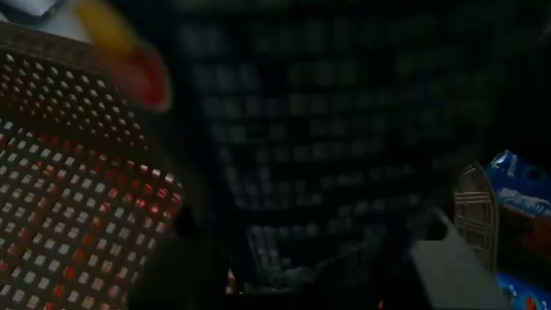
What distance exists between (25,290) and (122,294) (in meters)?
0.066

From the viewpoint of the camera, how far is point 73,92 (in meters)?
0.207

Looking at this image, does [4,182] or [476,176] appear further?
[4,182]

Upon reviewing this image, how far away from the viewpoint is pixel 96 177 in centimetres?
24.1

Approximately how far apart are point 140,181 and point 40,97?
8.9 cm

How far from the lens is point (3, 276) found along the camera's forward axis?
0.216m

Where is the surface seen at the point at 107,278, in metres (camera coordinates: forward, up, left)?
(0.213, -0.081, 0.111)

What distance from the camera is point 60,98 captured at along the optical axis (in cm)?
21.7

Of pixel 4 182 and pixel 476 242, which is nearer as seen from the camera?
pixel 476 242

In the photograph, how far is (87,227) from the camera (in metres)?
0.226

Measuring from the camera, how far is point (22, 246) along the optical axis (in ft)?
0.731

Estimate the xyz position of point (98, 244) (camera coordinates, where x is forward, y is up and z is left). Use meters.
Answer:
(0.222, -0.061, 0.122)

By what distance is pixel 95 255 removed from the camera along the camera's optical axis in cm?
21.9

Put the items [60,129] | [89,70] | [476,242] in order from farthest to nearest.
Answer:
1. [60,129]
2. [89,70]
3. [476,242]

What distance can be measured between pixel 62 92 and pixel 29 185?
8.3 centimetres

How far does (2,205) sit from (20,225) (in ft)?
0.078

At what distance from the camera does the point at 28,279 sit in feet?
0.704

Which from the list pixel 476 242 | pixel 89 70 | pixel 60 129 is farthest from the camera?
pixel 60 129

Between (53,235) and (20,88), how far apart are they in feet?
0.343

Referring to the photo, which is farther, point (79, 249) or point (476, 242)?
point (79, 249)

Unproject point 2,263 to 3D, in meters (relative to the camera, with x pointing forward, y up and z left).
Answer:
(0.219, -0.074, 0.187)

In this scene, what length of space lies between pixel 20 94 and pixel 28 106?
0.012m

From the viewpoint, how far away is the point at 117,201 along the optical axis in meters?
0.233
